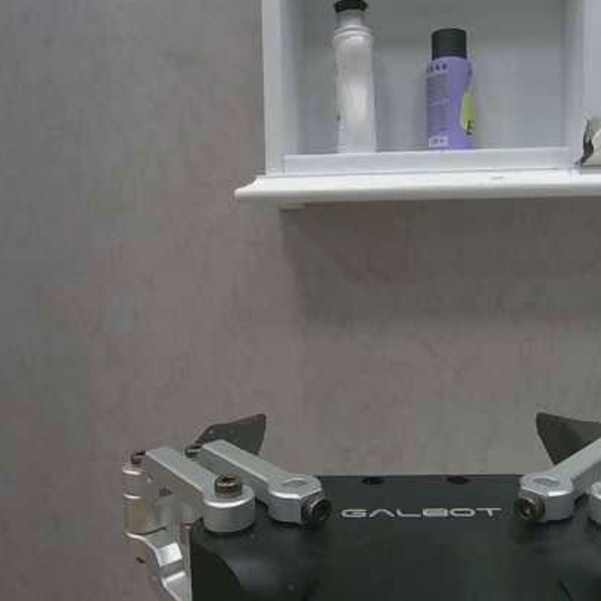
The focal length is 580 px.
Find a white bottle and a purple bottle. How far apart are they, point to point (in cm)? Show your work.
White bottle: at (351, 37), depth ≈ 53.9 cm
Purple bottle: at (450, 69), depth ≈ 54.6 cm
Offset in the image plane ≈ 9.7 cm
Depth offset = 54.6 − 53.9 = 0.7 cm
Distance = √(offset in the image plane² + depth offset²) = √(9.7² + 0.7²) = 9.7 cm
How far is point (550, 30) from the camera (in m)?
0.58
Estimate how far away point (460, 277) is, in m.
0.62
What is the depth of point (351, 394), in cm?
64.4
